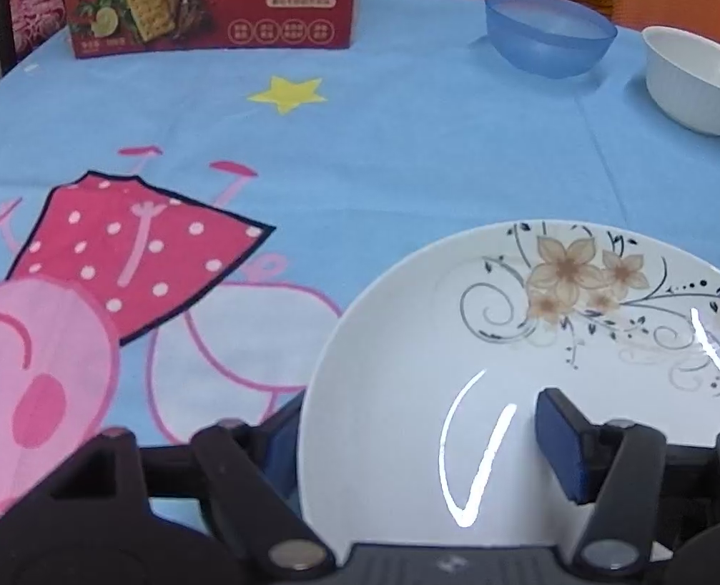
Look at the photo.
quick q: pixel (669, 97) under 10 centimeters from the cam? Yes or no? No.
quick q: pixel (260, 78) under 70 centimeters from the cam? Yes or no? Yes.
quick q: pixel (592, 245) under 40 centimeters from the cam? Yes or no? Yes.
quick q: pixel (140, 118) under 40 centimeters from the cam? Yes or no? Yes.
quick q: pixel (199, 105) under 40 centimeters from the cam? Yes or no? Yes.
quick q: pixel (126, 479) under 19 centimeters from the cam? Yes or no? Yes.
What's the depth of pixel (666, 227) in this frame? Approx. 23.4 centimeters.
